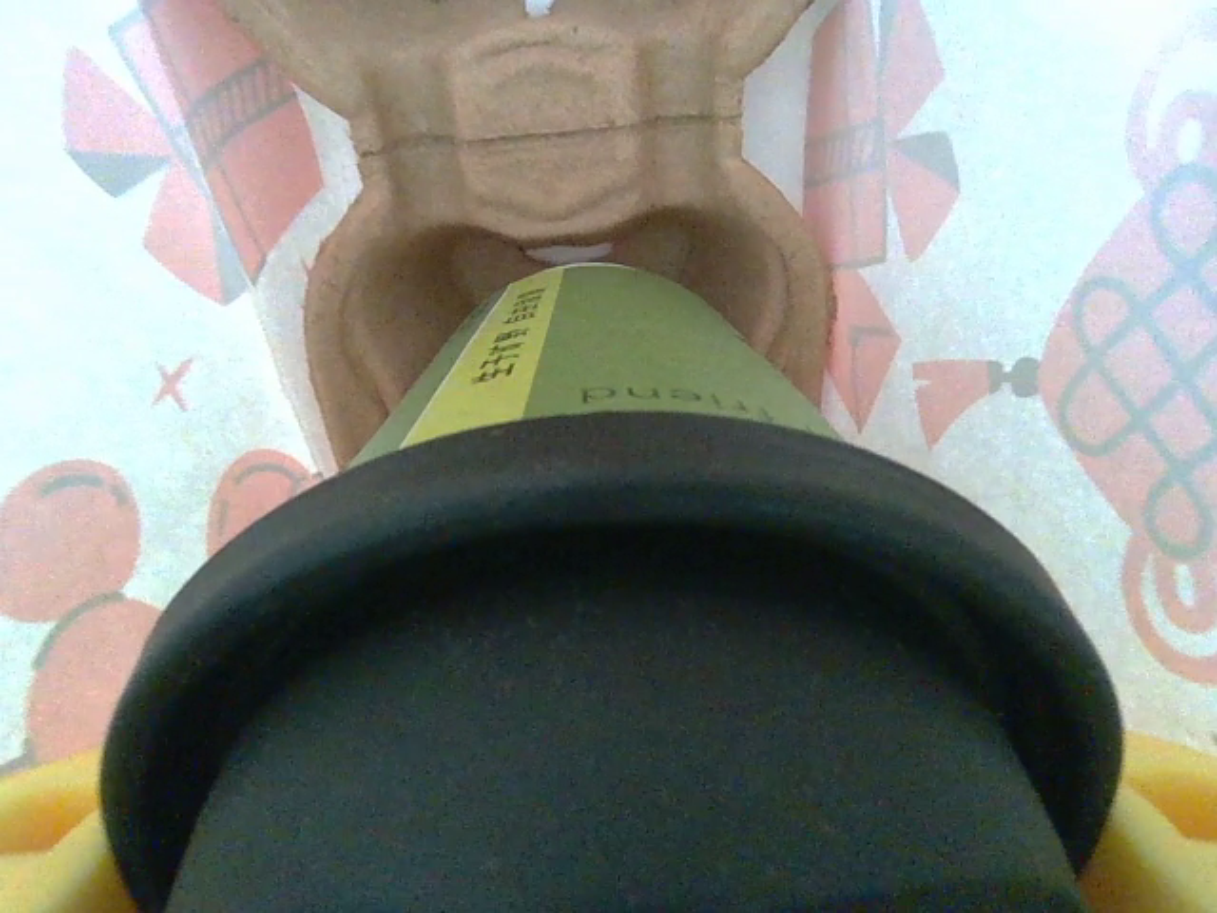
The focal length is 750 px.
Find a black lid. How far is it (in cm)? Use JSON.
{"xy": [609, 647], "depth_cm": 5.4}
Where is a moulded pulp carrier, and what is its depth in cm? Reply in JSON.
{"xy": [552, 115], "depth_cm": 14.7}
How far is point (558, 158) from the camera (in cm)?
15.2
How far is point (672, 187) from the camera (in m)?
0.155
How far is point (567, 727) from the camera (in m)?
0.051
